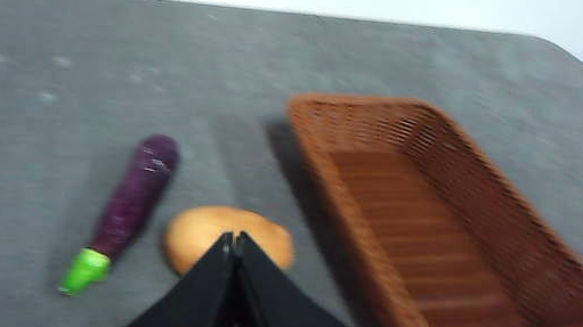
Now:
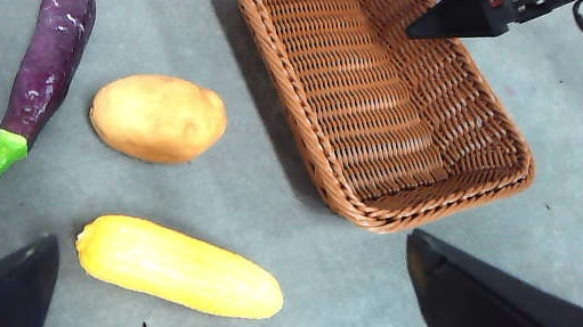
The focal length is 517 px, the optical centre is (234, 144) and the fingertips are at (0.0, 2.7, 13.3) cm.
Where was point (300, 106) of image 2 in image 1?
[367, 240]
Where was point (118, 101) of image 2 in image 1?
[194, 223]
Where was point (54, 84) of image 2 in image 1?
[138, 214]
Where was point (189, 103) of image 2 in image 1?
[259, 230]
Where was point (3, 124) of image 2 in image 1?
[88, 244]
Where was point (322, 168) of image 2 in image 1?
[392, 298]
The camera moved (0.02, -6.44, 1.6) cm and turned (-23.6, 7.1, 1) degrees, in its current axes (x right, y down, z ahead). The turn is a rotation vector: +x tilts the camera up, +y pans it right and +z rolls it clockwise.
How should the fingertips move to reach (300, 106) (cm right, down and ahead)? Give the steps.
Same point in image 1: (367, 240)
Lens distortion: small
With the camera's turn undone = (367, 240) rotated by (23.6, -7.1, -1) degrees = (300, 22)
Parallax in y = 22 − 106 = -84 px
Pixels from centre = 22 − 144 = -122 px
Depth = (focal length × move down − pixels from centre × move ahead) ÷ parallax = (517 × (-6.44) − (-122) × 1.6) ÷ (-84) = (-3329.48 − (-195.2)) ÷ (-84) = -3134.28 ÷ (-84) = 37.3 cm
Right of the camera = (x − centre x) × depth ÷ focal length = (300 − 234) × 37.3 ÷ 517 = 4.8 cm
Down from the camera = (y − centre y) × depth ÷ focal length = (106 − 144) × 37.3 ÷ 517 = -2.7 cm
Offset = (right, down, depth) − fingertips = (4.8, -2.7, 37.3) − (0.0, 2.7, 13.3) = (4.8, -5.4, 24.0) cm
If I closed now, would that point be between the fingertips? no
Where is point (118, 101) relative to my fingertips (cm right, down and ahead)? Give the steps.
Same point in image 1: (194, 223)
Lens distortion: small
With the camera's turn undone = (194, 223) rotated by (23.6, -7.1, -1) degrees = (126, 7)
Parallax in y = 7 − 101 = -94 px
Pixels from centre = 7 − 144 = -137 px
Depth = (focal length × move down − pixels from centre × move ahead) ÷ parallax = (517 × (-6.44) − (-137) × 1.6) ÷ (-94) = (-3329.48 − (-219.2)) ÷ (-94) = -3110.28 ÷ (-94) = 33.1 cm
Right of the camera = (x − centre x) × depth ÷ focal length = (118 − 234) × 33.1 ÷ 517 = -7.4 cm
Down from the camera = (y − centre y) × depth ÷ focal length = (101 − 144) × 33.1 ÷ 517 = -2.8 cm
Offset = (right, down, depth) − fingertips = (-7.4, -2.8, 33.1) − (0.0, 2.7, 13.3) = (-7.4, -5.5, 19.8) cm
If I closed now, would that point be between the fingertips? no
